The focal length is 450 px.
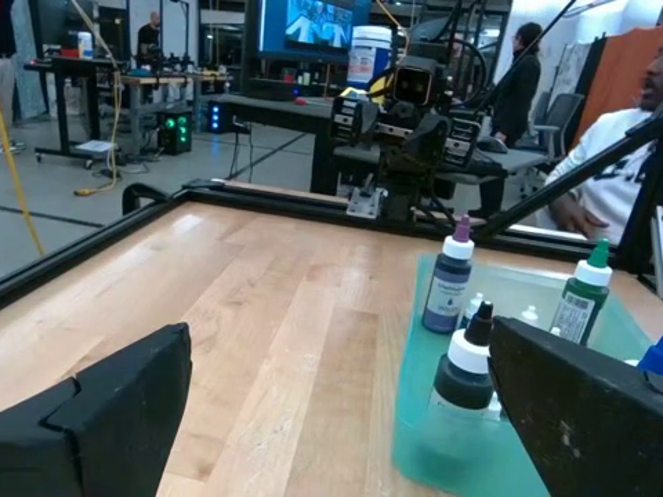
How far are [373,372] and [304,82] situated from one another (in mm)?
1222

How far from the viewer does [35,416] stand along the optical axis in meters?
0.058

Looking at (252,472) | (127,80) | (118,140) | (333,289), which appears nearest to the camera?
(252,472)

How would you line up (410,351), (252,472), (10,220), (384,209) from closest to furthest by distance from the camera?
(252,472), (410,351), (384,209), (10,220)

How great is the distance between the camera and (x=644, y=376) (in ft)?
0.252

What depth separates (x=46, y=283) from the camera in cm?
46.8

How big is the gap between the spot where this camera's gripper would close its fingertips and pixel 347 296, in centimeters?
43.6

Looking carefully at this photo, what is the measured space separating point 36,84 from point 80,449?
16.747ft

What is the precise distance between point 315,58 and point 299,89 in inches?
6.85

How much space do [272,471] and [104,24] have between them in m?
4.393

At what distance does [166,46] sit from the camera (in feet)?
13.717

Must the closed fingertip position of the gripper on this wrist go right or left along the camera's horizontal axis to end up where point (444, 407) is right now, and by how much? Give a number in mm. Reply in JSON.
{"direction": "right", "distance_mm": 68}

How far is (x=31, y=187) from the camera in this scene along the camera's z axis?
3.033 meters

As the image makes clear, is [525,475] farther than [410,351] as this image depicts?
No

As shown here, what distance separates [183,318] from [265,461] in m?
0.197

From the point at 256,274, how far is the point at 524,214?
19.14 inches

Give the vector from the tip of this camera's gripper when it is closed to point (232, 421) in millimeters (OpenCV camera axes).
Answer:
(-74, 108, 214)

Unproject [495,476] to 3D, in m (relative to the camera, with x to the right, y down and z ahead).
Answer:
(0.111, 0.156, 0.311)

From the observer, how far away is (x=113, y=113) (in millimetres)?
3810

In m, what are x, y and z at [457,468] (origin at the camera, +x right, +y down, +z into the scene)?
(0.082, 0.144, 0.297)

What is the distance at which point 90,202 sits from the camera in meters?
2.909

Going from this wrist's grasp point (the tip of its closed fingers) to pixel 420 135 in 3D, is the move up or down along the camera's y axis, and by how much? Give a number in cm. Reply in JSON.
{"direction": "up", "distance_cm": 15.5}

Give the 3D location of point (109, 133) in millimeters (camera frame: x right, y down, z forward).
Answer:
(-2037, -1060, 3951)

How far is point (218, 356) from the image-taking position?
39.4 cm

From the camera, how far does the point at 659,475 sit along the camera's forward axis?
65 mm

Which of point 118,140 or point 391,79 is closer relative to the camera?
point 391,79

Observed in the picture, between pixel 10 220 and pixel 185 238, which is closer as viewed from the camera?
pixel 185 238
